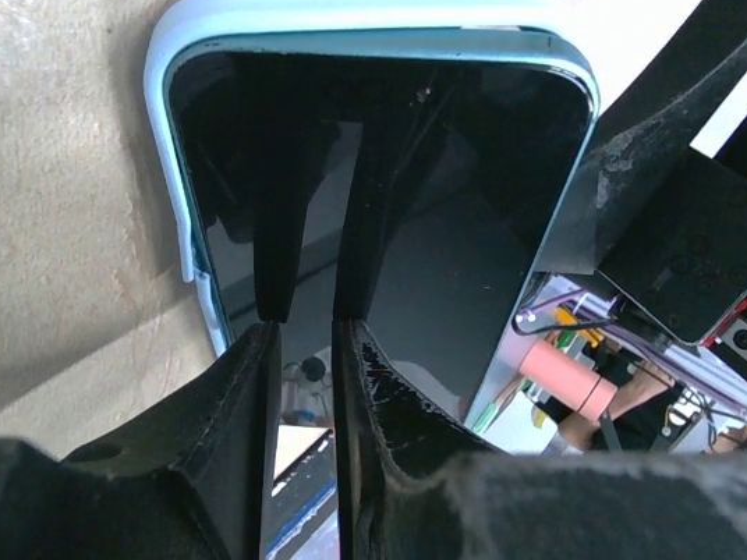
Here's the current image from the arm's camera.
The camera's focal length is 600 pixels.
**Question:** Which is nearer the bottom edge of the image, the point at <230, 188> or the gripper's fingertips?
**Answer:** the gripper's fingertips

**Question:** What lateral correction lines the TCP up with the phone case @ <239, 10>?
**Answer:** left by 0.8 cm

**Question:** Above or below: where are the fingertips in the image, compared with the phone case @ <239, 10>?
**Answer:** below

